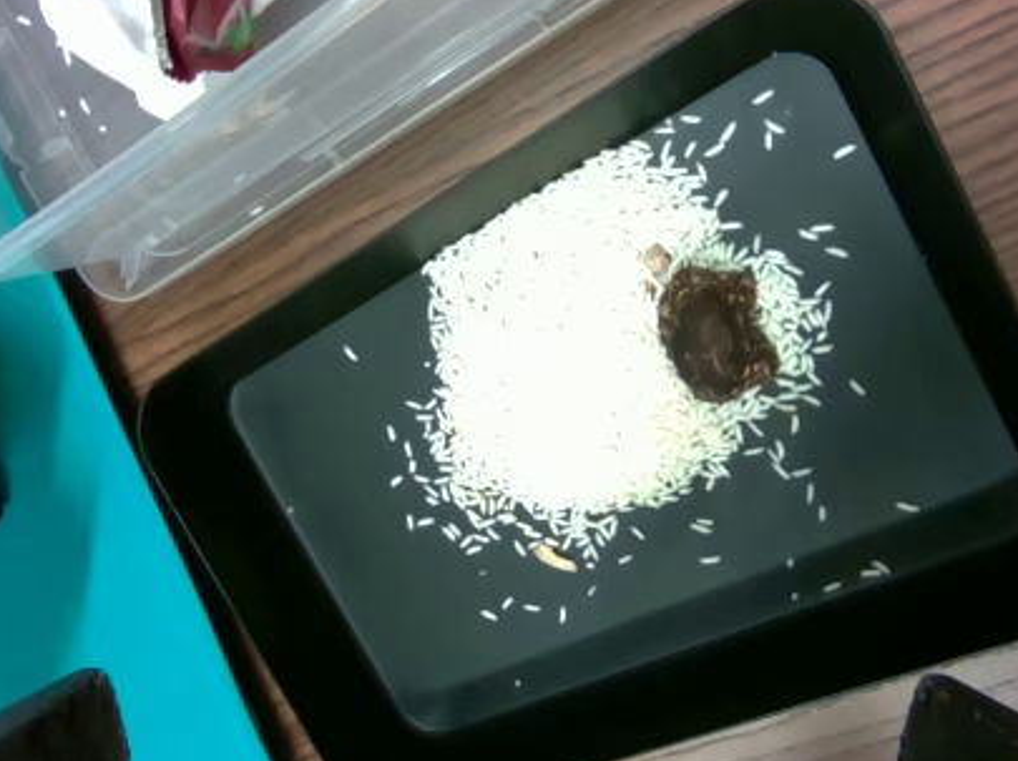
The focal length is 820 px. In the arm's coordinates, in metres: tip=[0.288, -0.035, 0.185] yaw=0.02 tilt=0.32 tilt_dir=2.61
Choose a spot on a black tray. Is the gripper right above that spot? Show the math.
Black tray: pixel (456, 707)
Going straight down, the gripper lands at: (667, 386)
Error right in the picture ≈ -0.077 m
Error up in the picture ≈ -0.140 m
Picture right, in the arm's axes = (cos(yaw), sin(yaw)) = (cos(0.02), sin(0.02)) = (1.000, 0.020)
Picture up, in the arm's axes = (-sin(yaw), cos(yaw)) = (-0.020, 1.000)
Move = error right · picture right + error up · picture up = -0.077 · (1.000, 0.020) + (-0.140) · (-0.020, 1.000) = (-0.074, -0.142) m
Target = tip + move = (0.288, -0.035) + (-0.074, -0.142) = (0.214, -0.177) m
Length of the move = √((-0.074)² + (-0.142)²) = 0.160 m
Lined up (within 0.02 m)? 0.160 ≥ 0.02, so no
